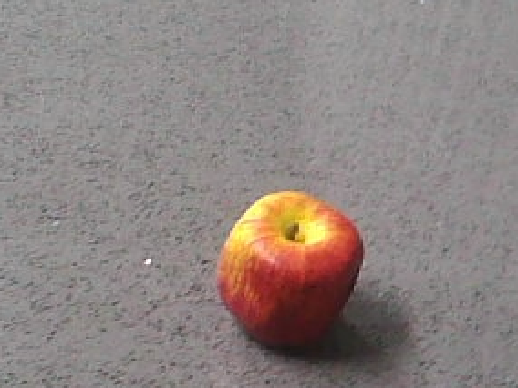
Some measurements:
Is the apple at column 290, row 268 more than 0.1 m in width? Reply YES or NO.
NO
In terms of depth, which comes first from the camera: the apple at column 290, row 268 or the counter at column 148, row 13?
apple
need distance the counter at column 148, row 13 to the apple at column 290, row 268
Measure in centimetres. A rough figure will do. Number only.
40
